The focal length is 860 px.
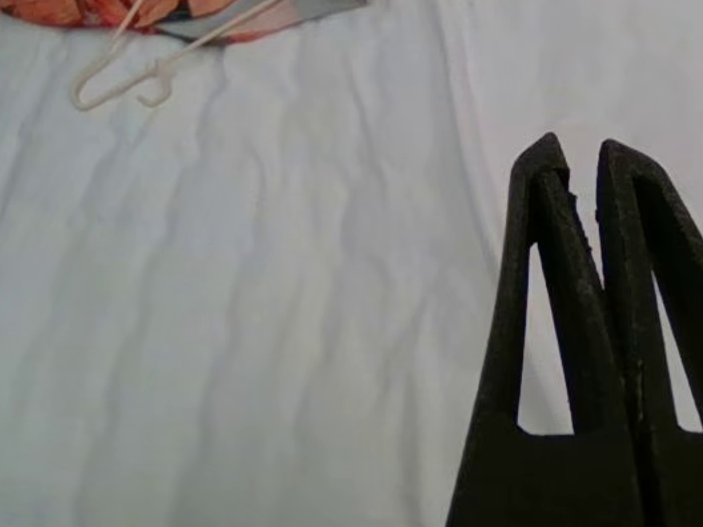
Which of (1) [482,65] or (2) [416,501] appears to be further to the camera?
(1) [482,65]

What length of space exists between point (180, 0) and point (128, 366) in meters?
0.29

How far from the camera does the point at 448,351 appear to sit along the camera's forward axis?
21.45 inches

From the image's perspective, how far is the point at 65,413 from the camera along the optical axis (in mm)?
587

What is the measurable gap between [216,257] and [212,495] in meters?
0.15

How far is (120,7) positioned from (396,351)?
1.161 ft

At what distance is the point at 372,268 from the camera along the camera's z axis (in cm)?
57.9

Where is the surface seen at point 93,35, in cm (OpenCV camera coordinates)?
(-19.6, -18.0, 71.0)

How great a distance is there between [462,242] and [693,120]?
0.19 metres

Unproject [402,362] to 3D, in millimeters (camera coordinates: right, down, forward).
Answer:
(35, 62, 551)

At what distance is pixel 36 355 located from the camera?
0.60m

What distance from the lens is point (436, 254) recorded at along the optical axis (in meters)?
0.57

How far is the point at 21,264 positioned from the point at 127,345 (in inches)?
3.98

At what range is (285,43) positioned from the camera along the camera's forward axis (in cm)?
67.1

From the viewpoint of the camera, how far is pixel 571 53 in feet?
2.02

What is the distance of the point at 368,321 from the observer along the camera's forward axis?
22.26 inches

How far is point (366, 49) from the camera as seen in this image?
653mm

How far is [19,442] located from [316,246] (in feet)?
0.70

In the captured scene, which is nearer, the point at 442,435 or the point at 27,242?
the point at 442,435

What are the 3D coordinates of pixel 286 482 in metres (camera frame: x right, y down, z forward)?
(-0.035, 0.131, 0.543)
